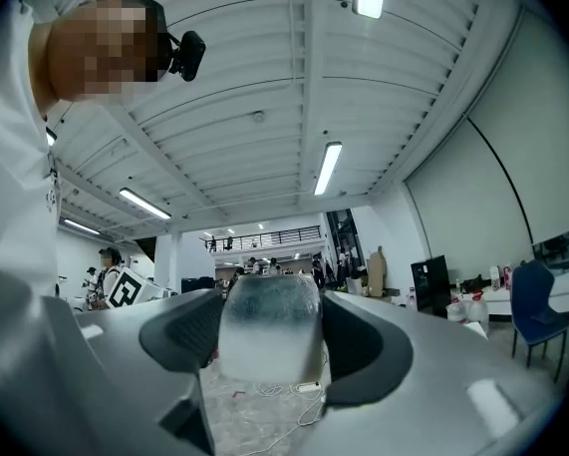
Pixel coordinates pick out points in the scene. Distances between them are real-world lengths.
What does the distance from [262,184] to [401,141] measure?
104.37 inches

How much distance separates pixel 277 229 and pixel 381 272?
12.783ft

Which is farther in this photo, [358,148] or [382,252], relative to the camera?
[382,252]

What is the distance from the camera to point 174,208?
3.02 m

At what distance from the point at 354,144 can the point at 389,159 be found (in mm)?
1056

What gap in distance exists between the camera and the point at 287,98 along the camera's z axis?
1263 mm

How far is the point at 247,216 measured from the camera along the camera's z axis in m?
3.79

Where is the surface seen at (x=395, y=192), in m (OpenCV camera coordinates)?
(2.476, -0.764, 2.903)

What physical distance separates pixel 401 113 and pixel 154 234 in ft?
20.82

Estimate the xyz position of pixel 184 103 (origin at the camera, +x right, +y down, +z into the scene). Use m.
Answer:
(-1.008, -1.267, 1.056)

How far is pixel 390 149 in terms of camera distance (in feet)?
7.24

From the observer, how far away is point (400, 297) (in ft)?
9.58

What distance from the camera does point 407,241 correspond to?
108.32 inches

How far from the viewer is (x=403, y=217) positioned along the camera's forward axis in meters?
2.79

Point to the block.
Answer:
(268, 330)

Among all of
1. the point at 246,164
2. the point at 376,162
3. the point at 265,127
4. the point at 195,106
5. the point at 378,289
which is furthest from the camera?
the point at 378,289

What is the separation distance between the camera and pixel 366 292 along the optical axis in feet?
13.02

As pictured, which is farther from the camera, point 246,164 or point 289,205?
point 289,205
